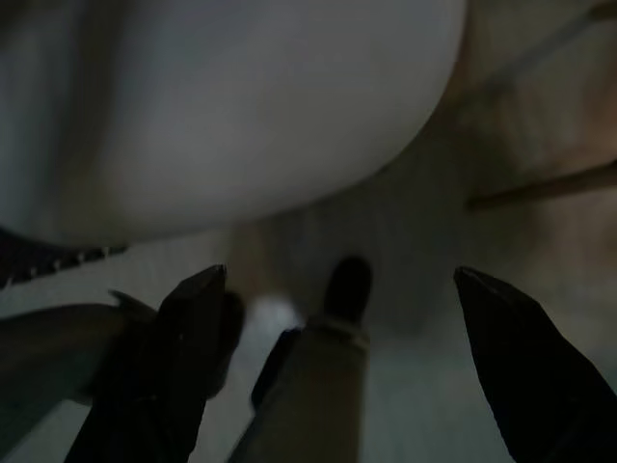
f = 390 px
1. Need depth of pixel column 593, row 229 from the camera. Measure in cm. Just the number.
62.5
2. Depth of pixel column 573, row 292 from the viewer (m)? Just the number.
0.619
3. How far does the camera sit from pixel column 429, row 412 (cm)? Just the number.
62.9
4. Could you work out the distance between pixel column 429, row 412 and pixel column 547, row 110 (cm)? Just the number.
52.4
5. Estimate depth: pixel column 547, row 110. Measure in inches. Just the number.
24.8
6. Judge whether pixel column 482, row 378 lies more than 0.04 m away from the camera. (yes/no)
yes
